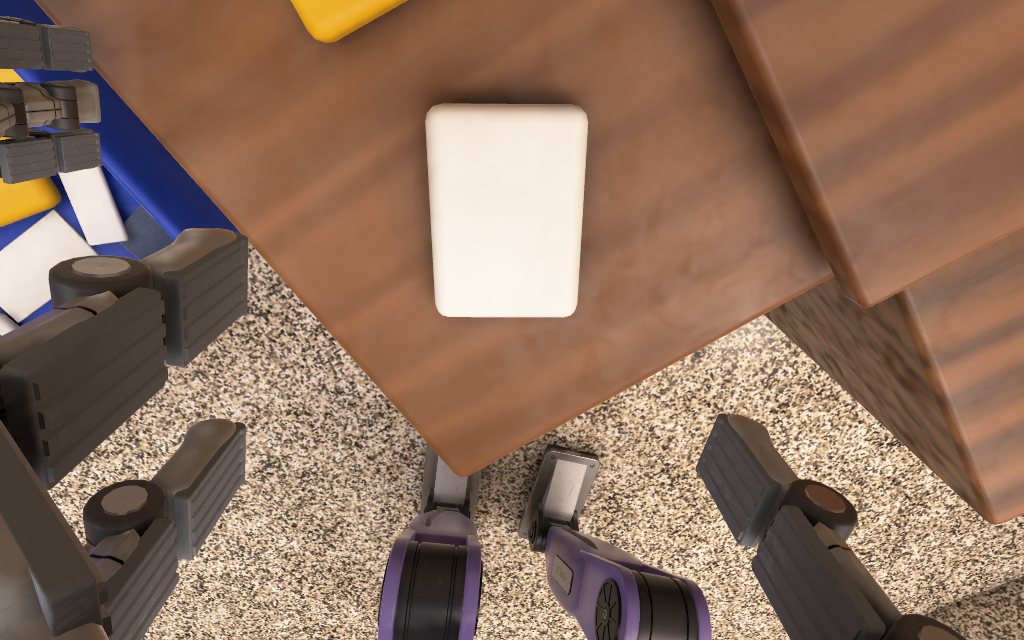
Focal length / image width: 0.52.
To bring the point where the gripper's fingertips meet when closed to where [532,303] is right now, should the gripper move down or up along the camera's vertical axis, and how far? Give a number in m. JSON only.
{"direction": "up", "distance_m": 0.035}

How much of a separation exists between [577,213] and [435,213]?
9.1 cm

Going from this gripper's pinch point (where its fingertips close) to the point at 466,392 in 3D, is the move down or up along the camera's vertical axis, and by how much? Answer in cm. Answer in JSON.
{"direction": "down", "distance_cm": 3.4}

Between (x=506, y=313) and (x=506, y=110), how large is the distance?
131 mm

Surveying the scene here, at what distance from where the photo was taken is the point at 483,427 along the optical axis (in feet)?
1.47

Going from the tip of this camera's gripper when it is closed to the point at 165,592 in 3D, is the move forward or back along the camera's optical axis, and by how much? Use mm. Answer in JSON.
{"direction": "back", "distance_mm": 33}

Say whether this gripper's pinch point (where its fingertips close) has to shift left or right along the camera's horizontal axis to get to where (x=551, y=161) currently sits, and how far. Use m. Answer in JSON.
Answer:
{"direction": "right", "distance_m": 0.031}

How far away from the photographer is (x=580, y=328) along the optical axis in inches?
16.29

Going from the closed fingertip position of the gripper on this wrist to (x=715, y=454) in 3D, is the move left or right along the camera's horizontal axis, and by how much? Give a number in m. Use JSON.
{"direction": "right", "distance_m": 0.064}

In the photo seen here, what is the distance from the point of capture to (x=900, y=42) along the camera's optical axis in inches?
11.49

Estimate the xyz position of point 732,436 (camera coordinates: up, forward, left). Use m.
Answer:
(-0.031, 0.147, -0.059)

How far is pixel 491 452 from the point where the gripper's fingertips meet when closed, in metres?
0.32

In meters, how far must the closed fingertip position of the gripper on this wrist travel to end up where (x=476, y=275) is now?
0.22

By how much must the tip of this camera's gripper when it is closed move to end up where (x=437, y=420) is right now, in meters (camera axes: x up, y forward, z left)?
(-0.058, 0.294, 0.054)

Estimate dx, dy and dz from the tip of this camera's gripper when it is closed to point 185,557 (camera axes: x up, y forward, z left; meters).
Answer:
(-0.033, -0.021, 0.071)

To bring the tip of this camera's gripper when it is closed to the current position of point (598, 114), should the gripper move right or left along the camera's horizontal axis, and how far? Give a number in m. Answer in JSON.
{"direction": "right", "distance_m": 0.062}

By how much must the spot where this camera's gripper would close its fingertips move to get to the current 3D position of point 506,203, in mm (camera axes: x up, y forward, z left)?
(98, 195, -3)

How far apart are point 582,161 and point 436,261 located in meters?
0.11

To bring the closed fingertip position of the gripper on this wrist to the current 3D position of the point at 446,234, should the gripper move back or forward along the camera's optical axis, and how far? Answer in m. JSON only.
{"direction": "forward", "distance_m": 0.203}

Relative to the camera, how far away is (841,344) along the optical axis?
56.2 centimetres
